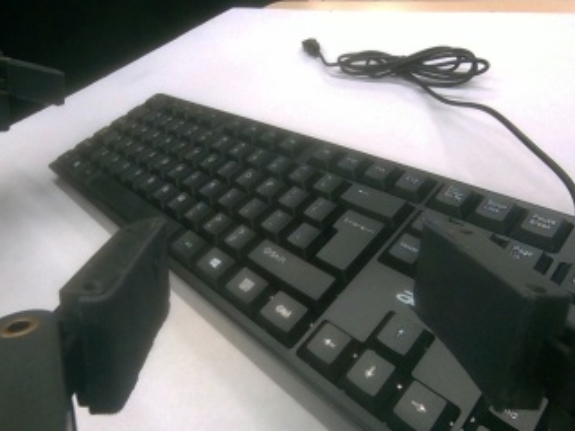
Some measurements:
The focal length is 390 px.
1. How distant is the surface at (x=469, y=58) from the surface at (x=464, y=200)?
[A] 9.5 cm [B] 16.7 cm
B
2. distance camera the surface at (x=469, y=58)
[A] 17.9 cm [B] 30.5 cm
B
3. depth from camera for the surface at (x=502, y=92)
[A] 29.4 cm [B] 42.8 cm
A
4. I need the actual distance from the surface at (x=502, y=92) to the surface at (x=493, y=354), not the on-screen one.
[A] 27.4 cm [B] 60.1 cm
A
